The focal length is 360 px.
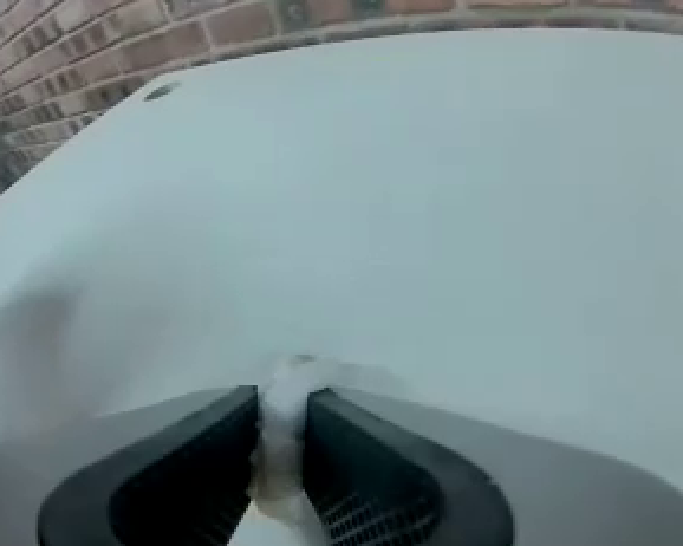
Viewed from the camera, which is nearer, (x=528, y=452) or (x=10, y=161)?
(x=528, y=452)

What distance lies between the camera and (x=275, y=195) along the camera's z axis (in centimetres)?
20.6

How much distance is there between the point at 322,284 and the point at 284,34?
0.42m

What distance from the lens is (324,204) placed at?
0.19 meters

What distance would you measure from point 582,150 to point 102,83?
80.4 cm

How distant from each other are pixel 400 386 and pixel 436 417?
0.02 meters

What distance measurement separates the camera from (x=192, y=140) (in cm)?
28.1

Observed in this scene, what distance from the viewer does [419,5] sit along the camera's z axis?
34.4 centimetres

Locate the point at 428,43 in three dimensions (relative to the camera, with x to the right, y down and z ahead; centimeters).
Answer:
(10.2, -24.0, 33.2)

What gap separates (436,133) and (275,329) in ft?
0.53

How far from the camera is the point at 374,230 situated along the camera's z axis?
0.17 meters

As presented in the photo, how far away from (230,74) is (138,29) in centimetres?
25.5

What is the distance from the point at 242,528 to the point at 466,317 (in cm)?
10.6

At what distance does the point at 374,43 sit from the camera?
36.4 centimetres

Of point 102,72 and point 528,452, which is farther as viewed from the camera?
point 102,72

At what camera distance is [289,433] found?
0.351 feet

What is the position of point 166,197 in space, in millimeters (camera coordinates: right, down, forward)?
(-124, -52, 229)

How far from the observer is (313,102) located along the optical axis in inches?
11.15

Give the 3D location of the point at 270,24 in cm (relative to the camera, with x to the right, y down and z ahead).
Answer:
(-8.9, -33.8, 40.5)

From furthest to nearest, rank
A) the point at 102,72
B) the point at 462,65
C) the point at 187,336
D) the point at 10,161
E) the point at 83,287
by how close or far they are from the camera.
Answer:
the point at 10,161 > the point at 102,72 > the point at 462,65 > the point at 83,287 > the point at 187,336

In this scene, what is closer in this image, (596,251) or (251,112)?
(596,251)

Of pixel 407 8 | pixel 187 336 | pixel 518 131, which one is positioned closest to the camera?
pixel 187 336

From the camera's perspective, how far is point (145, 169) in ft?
0.88
